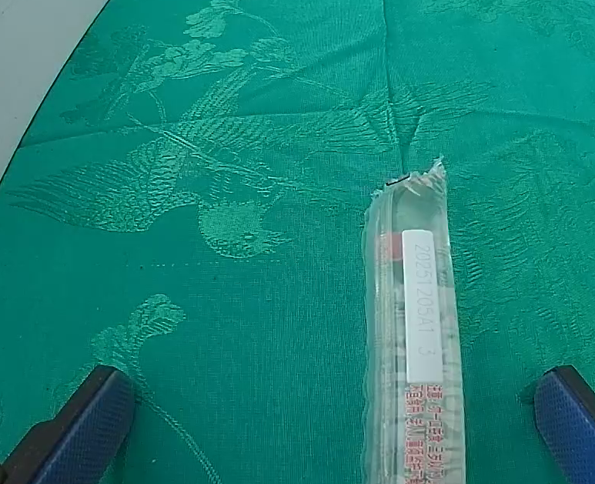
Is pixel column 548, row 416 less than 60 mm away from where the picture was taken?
No
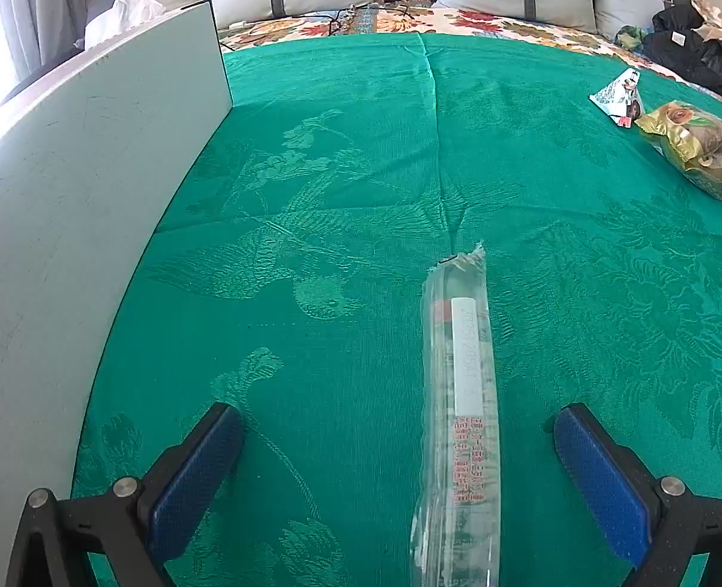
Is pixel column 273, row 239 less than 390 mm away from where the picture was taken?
Yes
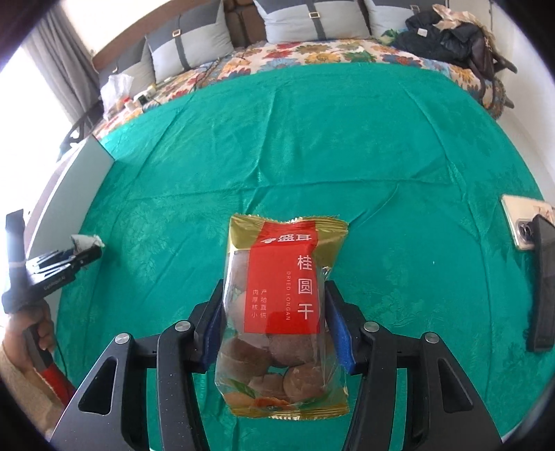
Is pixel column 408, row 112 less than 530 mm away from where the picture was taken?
Yes
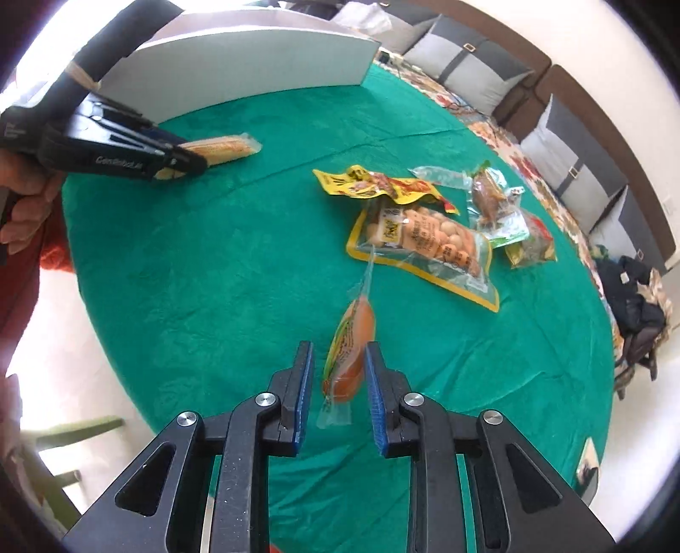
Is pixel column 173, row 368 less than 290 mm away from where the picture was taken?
Yes
